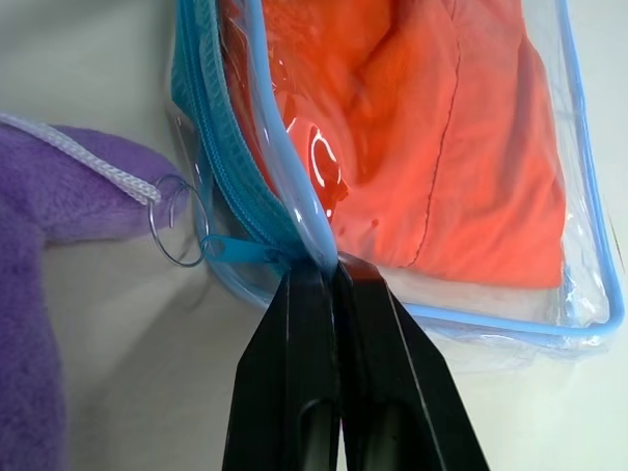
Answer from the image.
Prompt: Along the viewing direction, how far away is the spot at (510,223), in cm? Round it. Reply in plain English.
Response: From where the picture was taken, the spot at (510,223) is about 17 centimetres away.

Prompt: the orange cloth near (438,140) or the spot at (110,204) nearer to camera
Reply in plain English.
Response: Of the orange cloth near (438,140) and the spot at (110,204), the lower depth value goes to the spot at (110,204).

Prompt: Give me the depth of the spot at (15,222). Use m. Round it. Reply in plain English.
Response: The range from the camera to the spot at (15,222) is 0.08 metres.

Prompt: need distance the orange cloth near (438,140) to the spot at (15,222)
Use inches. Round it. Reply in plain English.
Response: From the orange cloth near (438,140) to the spot at (15,222) it is 5 inches.

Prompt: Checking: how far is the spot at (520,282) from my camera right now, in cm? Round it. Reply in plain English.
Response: The spot at (520,282) lies at roughly 17 centimetres from the camera.

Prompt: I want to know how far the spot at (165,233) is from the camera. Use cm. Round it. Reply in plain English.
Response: The spot at (165,233) has a depth from the camera of 11 centimetres.

